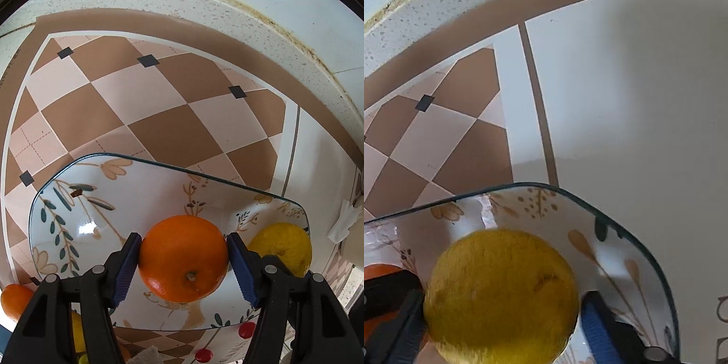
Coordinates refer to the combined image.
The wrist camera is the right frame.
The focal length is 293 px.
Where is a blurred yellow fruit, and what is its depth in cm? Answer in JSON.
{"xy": [501, 306], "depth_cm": 9.0}
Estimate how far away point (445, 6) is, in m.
0.168
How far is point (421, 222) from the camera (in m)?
0.160
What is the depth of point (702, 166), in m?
0.110
